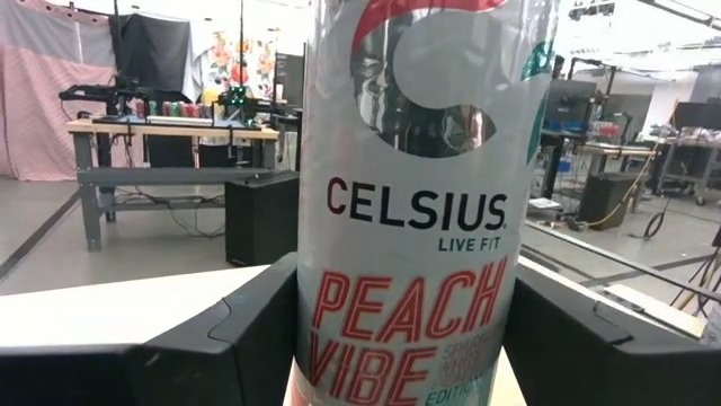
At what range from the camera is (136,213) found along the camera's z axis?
117.86 inches

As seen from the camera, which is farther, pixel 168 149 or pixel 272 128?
pixel 272 128

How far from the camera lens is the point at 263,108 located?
3001 millimetres

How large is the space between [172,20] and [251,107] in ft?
4.27

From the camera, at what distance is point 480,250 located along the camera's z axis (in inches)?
2.83

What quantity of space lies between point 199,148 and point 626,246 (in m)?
3.73

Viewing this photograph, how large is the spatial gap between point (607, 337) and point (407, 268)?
0.04 m

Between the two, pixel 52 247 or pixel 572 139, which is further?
pixel 572 139

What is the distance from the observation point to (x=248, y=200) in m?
2.12

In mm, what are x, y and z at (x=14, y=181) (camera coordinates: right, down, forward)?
(-3404, -245, 3516)

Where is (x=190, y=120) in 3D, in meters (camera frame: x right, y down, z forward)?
(-1.198, -0.596, 2.516)

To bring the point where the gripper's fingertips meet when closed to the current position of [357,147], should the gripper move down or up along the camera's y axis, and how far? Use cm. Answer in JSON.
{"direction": "up", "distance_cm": 3.0}

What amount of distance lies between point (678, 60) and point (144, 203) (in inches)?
231.63

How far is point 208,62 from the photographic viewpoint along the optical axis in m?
3.48

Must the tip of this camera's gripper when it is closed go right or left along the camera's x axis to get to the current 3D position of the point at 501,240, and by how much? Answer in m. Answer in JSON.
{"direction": "right", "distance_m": 0.018}

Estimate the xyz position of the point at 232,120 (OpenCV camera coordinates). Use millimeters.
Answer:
(-971, -637, 2694)

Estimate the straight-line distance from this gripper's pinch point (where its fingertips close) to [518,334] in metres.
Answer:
0.04

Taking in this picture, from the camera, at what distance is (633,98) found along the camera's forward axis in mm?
4324

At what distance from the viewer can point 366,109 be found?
0.217ft

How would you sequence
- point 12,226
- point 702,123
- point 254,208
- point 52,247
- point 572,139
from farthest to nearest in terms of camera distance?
point 702,123
point 572,139
point 12,226
point 52,247
point 254,208

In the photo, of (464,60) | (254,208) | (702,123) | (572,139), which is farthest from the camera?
(702,123)

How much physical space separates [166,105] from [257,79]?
4.678 ft

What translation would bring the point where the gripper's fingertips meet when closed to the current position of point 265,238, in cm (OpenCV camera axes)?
(-61.5, 17.9, 213.4)

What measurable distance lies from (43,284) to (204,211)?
4.306ft

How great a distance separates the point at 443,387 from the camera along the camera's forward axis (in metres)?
0.08

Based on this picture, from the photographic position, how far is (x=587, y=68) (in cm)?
459.6
